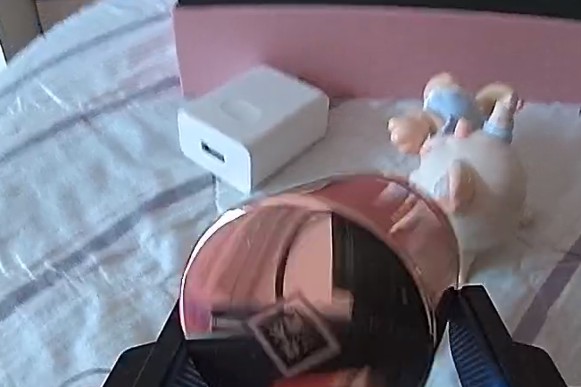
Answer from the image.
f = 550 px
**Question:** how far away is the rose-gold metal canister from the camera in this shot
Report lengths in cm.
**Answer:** 9.2 centimeters

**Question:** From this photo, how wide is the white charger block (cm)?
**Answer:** 5.6 centimeters

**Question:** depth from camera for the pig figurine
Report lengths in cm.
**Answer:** 16.4 centimeters

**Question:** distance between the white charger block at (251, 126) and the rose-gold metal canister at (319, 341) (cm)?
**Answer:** 12.5 centimeters

